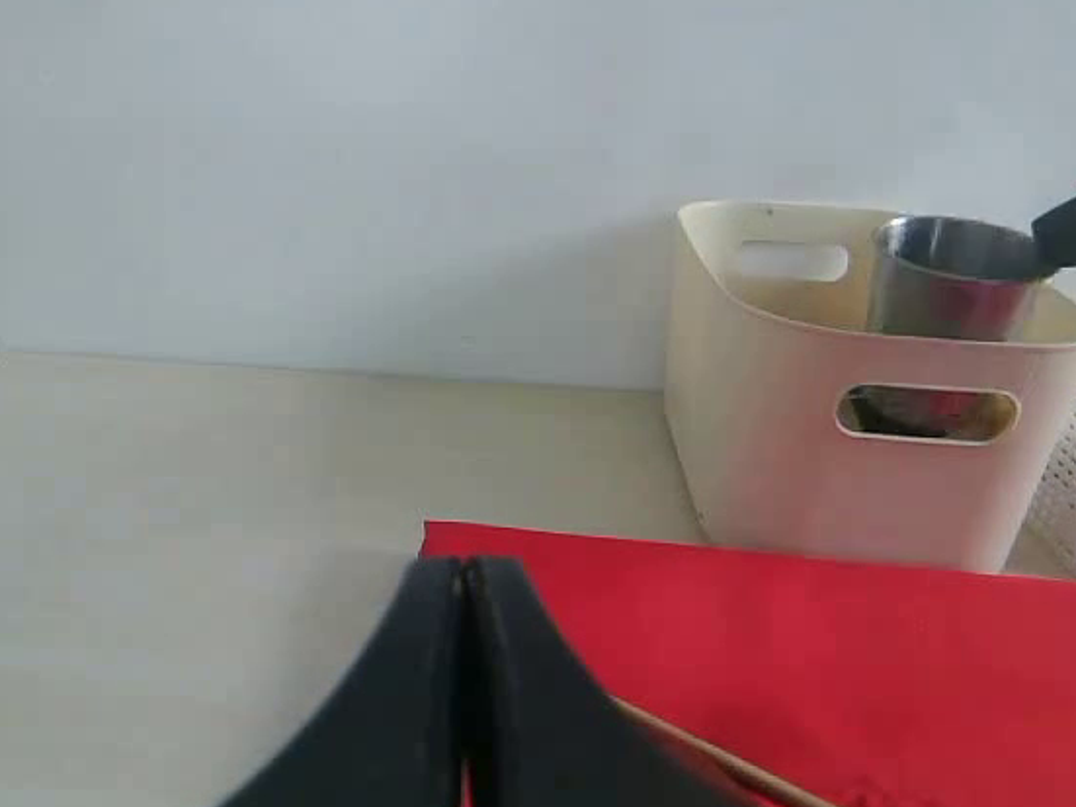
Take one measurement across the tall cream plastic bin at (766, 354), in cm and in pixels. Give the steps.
True size ≈ 21.4 cm
Edge pixels: (667, 366), (1071, 404)
Size in pixels = √((1071 − 667)² + (404 − 366)²) = 406 px
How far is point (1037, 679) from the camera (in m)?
0.41
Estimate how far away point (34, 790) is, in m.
0.35
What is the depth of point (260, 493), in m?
0.54
